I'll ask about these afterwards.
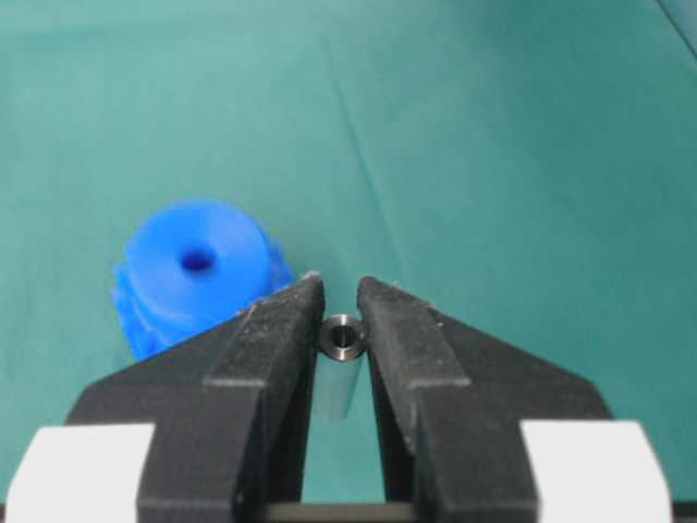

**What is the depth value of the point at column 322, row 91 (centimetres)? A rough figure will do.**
Approximately 36 centimetres.

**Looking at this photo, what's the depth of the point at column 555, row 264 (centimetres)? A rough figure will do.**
Approximately 31 centimetres.

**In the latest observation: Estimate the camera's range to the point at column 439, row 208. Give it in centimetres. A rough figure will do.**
Approximately 32 centimetres.

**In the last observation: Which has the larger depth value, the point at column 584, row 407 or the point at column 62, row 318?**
The point at column 62, row 318.

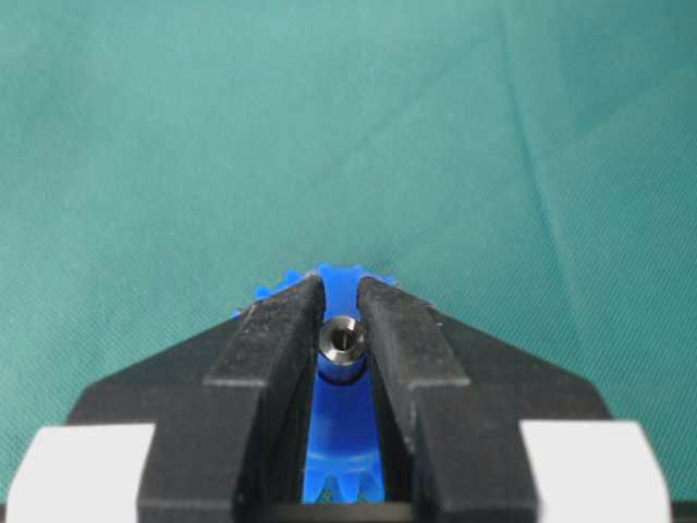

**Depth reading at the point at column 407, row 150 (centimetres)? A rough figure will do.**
Approximately 25 centimetres.

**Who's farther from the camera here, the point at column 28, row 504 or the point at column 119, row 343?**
The point at column 119, row 343.

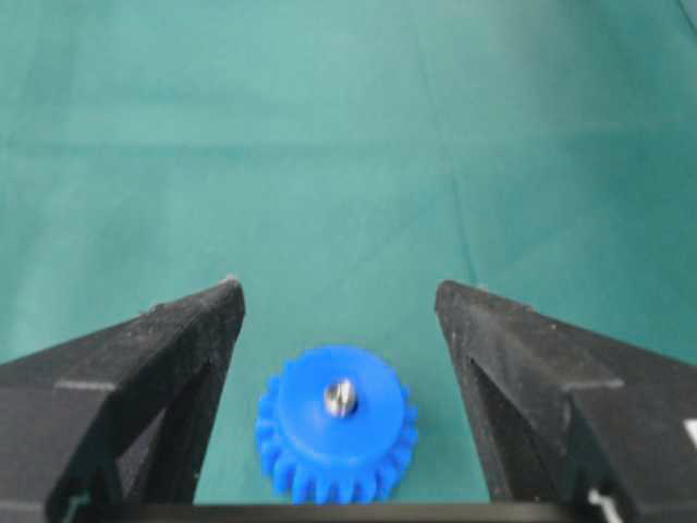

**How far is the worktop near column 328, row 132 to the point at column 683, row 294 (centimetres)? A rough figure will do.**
Approximately 21 centimetres.

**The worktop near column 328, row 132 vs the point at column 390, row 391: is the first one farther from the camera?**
Yes.

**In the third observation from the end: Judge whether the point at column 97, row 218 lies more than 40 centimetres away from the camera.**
No.

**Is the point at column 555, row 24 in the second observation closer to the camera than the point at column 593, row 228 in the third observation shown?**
Yes.

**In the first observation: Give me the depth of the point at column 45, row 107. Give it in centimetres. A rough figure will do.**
Approximately 33 centimetres.

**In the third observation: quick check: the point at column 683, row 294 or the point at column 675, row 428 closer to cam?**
The point at column 675, row 428.

